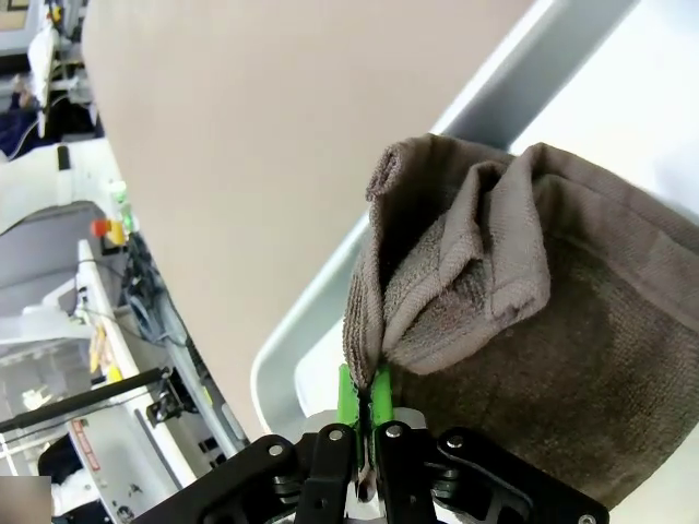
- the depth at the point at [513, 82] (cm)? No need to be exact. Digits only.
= 11
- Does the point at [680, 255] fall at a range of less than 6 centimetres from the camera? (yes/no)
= No.
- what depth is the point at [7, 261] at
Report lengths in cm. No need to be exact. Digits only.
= 247
